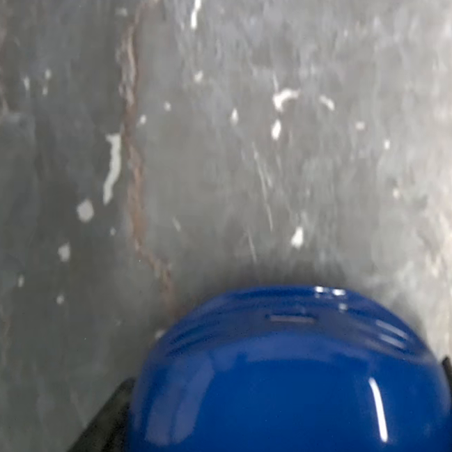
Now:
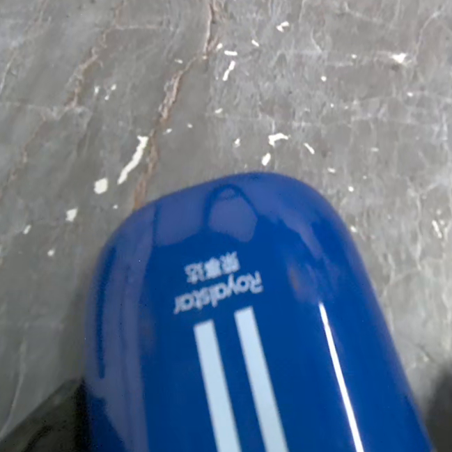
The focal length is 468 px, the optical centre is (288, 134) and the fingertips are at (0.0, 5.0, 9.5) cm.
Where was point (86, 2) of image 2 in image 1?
out of view
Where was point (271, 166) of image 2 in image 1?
[285, 140]
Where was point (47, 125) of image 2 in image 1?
out of view
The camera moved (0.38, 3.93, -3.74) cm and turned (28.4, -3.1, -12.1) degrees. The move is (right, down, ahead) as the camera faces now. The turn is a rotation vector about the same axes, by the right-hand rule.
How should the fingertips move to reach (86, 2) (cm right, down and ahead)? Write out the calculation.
Same point in image 1: out of view, so can't triangulate
Depth ≈ 14.5 cm
Right of the camera ≈ -6.3 cm
Down from the camera ≈ -3.8 cm
From the fingertips = (right, down, depth) − fingertips = (-6.3, -3.8, 14.5) − (0.0, 5.0, 9.5) = (-6.3, -8.8, 5.0) cm
If I closed now, would that point be between the fingertips? no
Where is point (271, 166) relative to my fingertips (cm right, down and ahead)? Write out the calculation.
Same point in image 1: (285, 140)
Lens distortion: small
Corrected for the turn = (285, 140) rotated by (-28.4, 3.1, 12.1) degrees = (283, 395)
Disparity in y = 395 − 166 = 229 px
Pixels from centre = 395 − 134 = 261 px
Depth = (focal length × move down − pixels from centre × move ahead) ÷ disparity = (468 × 3.93 − 261 × (-3.74)) ÷ 229 = (1839.24 − (-976.14)) ÷ 229 = 2815.38 ÷ 229 = 12.3 cm
Right of the camera = (x − centre x) × depth ÷ focal length = (271 − 288) × 12.3 ÷ 468 = -0.4 cm
Down from the camera = (y − centre y) × depth ÷ focal length = (166 − 134) × 12.3 ÷ 468 = 0.8 cm
From the fingertips = (right, down, depth) − fingertips = (-0.4, 0.8, 12.3) − (0.0, 5.0, 9.5) = (-0.4, -4.2, 2.8) cm
If I closed now, would that point be between the fingertips? no
